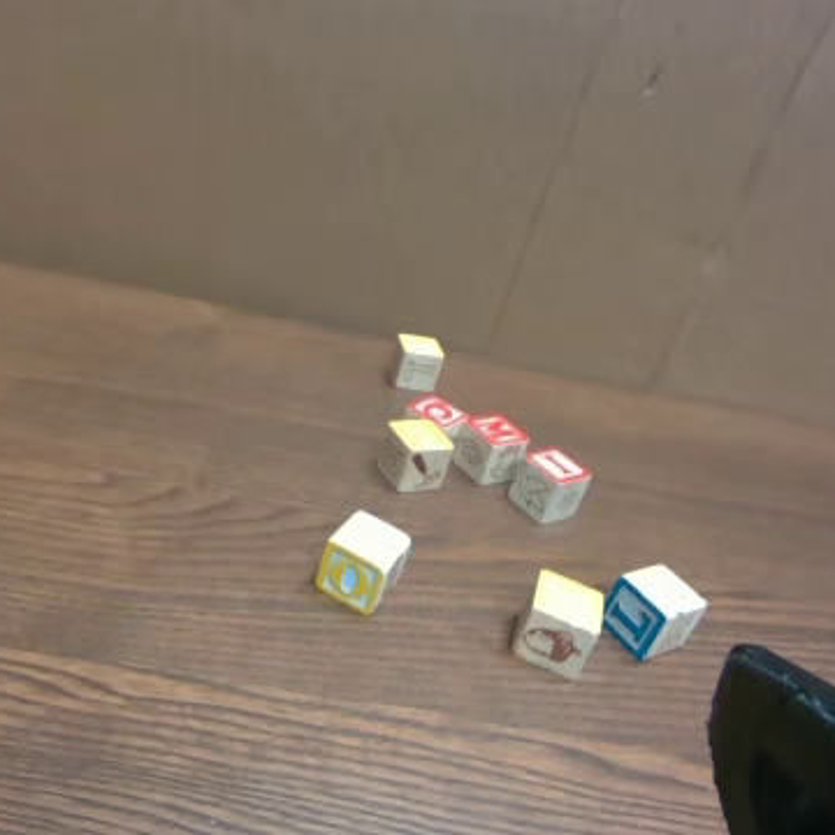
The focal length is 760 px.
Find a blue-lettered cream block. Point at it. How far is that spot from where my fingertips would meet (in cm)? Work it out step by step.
Where the fingertips would meet: at (298, 685), depth ≈ 9.5 cm
Blue-lettered cream block: at (657, 606), depth ≈ 34.1 cm
Ahead = object depth − fingertip depth = 34.1 − 9.5 = 24.6 cm
Right of the fingertips ≈ 16.1 cm
Down from the fingertips ≈ 5.2 cm
Total distance = √(ahead² + right² + down²) = √(24.6² + 16.1² + 5.2²) = 29.9 cm
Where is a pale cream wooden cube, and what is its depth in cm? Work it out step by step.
Pixel: (414, 455)
Edge pixels: (379, 455), (451, 455)
Span in the image = 451 − 379 = 72 px
Actual span ≈ 4.1 cm
Depth = focal length × actual span ÷ span in the image = 760 × 4.1 ÷ 72 = 43.3 cm
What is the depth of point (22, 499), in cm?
36.2
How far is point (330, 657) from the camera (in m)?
0.319
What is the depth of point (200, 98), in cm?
54.1
